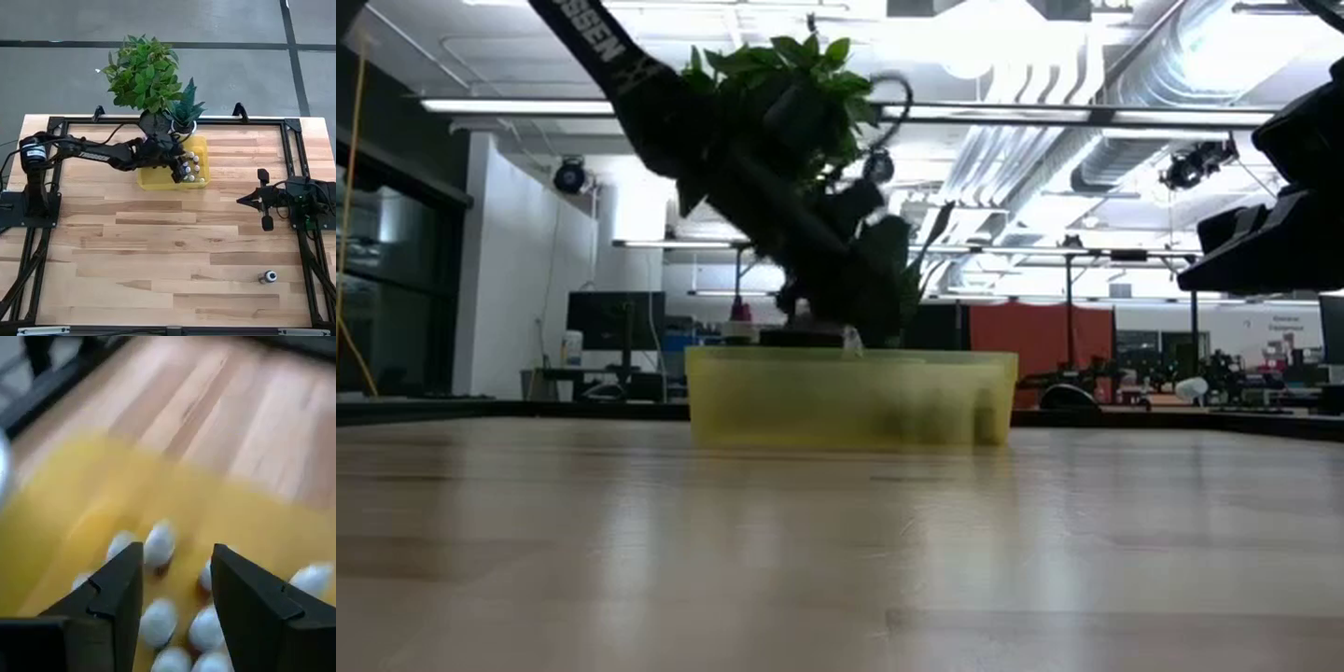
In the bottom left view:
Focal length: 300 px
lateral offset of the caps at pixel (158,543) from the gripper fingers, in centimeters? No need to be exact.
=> 1 centimetre left.
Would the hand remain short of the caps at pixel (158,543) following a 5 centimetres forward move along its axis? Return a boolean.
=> True
